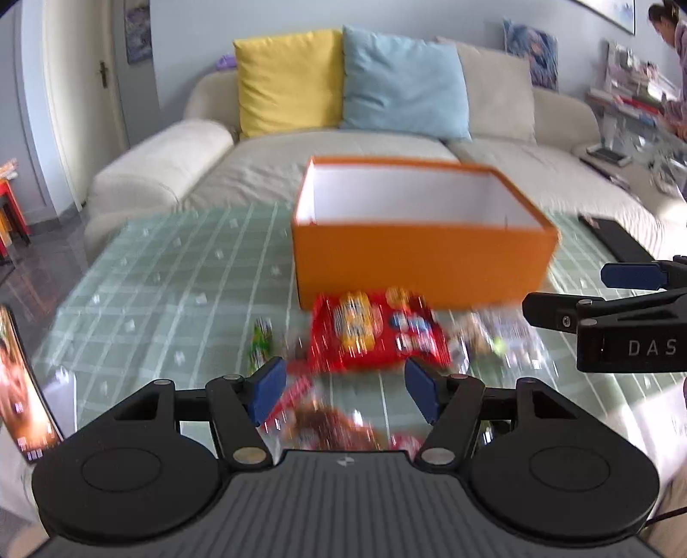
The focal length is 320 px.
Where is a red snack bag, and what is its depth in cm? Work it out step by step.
Position in the image: (359, 330)
Endpoints: (311, 332), (440, 326)
Size in pixels = sqrt((440 - 311)**2 + (332 - 326)**2) = 129 px
Physical size ~ 11.7 cm
Distance = focal length * physical size / size in pixels = 320 * 11.7 / 129 = 29.0 cm
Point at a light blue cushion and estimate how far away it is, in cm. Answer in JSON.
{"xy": [402, 84], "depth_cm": 87.9}
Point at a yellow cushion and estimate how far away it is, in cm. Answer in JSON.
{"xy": [290, 76], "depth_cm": 90.9}
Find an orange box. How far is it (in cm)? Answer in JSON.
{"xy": [451, 233], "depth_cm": 28.7}
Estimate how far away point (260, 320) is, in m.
0.353
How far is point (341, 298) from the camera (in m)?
0.313
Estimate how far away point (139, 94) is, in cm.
183.7
